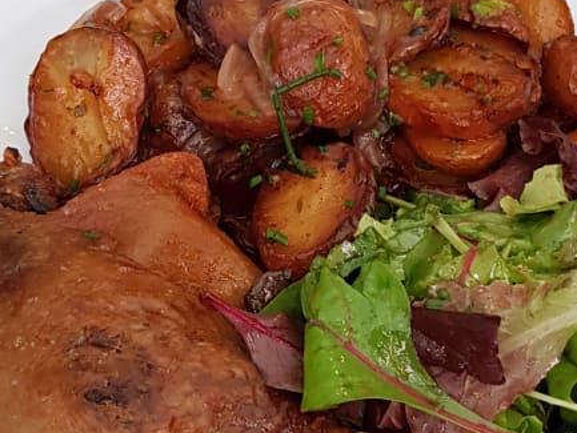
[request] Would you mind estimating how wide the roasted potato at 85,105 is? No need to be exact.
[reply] I'd put it at 3 cm.
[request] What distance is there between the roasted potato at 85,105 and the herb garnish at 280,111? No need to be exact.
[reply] 5 cm
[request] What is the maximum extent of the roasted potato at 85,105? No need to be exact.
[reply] My estimate is 5 cm.
